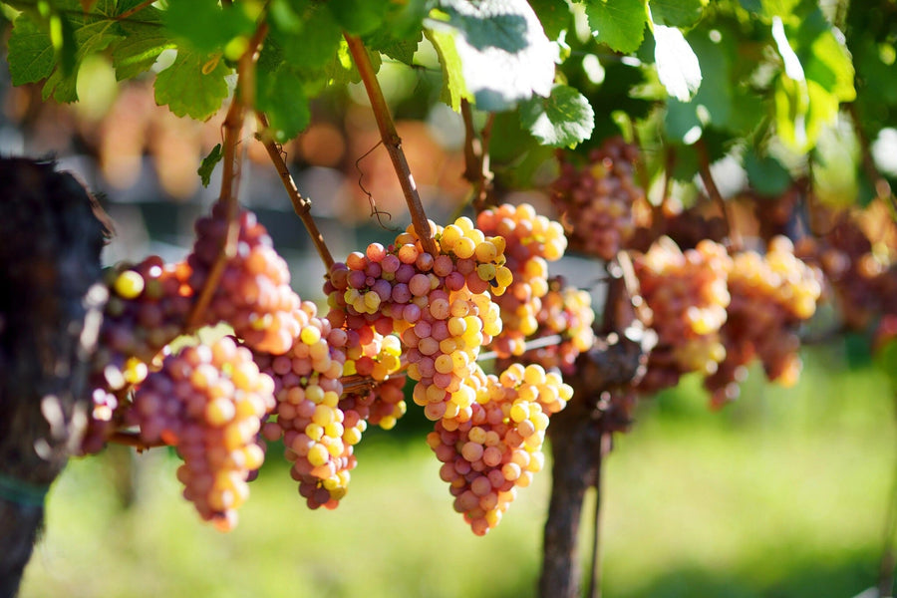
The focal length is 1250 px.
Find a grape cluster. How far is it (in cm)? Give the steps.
Pixel: (427, 307)
Endpoints: (393, 245), (470, 413)
Size in the image = √((470 - 393)² + (413 - 245)²) = 185 px
Real size ≈ 11.7 cm
Distance from the camera = focal length · real size / size in the image = 1250 · 11.7 / 185 = 79.1 cm
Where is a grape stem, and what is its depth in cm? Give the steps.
Pixel: (232, 171)
Endpoints: (196, 327), (262, 13)
Size in the image = √((262 - 196)² + (327 - 13)²) = 321 px
Real size ≈ 17.6 cm
Distance from the camera = focal length · real size / size in the image = 1250 · 17.6 / 321 = 68.5 cm
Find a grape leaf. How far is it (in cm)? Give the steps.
Pixel: (809, 78)
Endpoints: (805, 150), (813, 6)
Size in the image = √((813 - 805)² + (150 - 6)²) = 144 px
Real size ≈ 11.7 cm
Distance from the camera = focal length · real size / size in the image = 1250 · 11.7 / 144 = 101.6 cm
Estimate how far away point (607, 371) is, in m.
1.066
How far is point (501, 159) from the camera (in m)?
1.186
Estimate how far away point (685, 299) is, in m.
1.110
